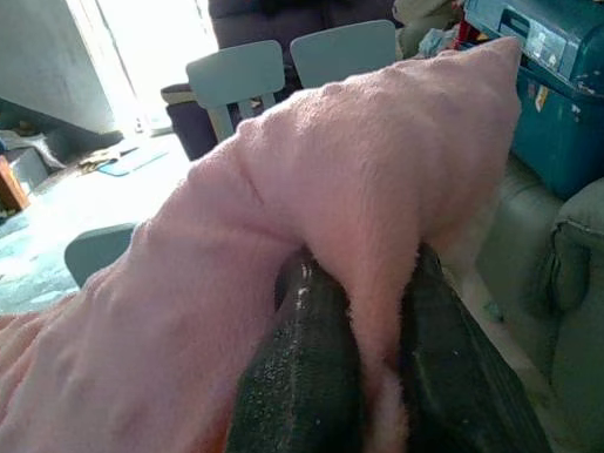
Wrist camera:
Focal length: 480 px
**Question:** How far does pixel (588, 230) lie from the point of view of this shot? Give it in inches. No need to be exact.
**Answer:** Close to 24 inches.

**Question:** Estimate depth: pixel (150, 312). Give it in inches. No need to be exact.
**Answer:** 4 inches from the camera.

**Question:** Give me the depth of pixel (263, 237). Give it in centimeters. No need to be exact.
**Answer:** Maybe 10 centimeters.

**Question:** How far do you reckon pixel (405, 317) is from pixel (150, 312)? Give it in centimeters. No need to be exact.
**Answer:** That's roughly 6 centimeters.

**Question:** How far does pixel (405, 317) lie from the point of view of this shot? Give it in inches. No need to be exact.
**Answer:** 3 inches, roughly.

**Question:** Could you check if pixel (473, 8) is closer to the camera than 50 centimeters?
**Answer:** No

